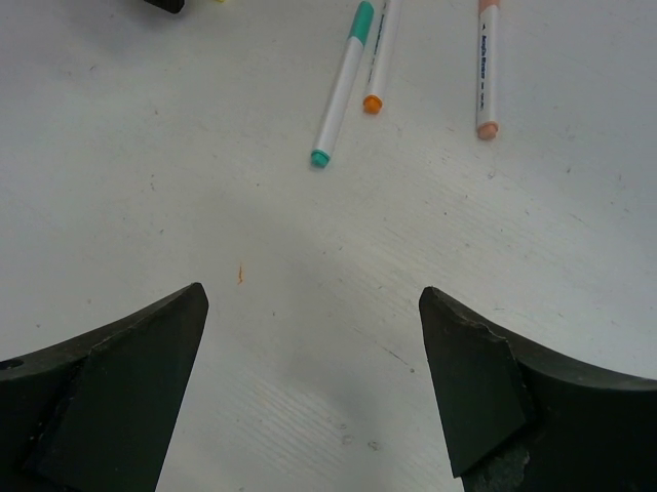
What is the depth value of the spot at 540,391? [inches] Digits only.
2.6
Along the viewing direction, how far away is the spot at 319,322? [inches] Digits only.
9.8
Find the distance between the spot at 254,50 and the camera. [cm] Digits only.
29.0
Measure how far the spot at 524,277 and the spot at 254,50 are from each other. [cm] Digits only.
24.1
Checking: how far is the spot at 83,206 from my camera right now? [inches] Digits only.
11.0
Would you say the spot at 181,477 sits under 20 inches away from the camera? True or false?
true
